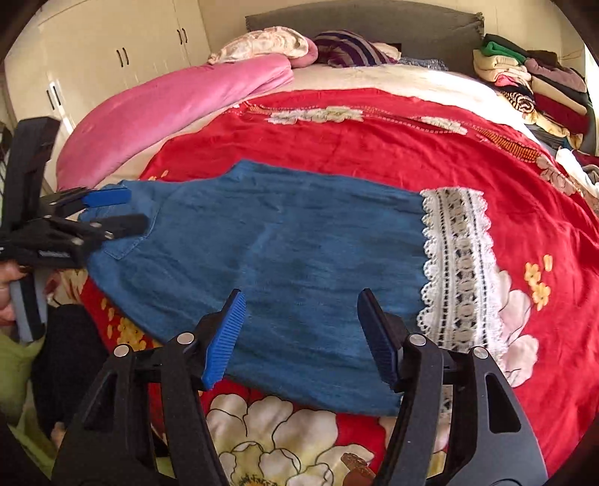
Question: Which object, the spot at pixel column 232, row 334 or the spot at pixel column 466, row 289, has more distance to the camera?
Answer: The spot at pixel column 466, row 289 is further.

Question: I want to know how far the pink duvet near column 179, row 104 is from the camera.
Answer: 57.7 centimeters.

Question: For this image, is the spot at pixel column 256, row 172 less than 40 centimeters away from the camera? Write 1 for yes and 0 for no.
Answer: 1

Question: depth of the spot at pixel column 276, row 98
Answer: I'd say 55.3 centimeters.

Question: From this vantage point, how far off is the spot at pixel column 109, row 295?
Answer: 19.0 centimeters or so.

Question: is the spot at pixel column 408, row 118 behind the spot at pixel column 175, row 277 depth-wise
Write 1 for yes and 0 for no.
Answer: 1

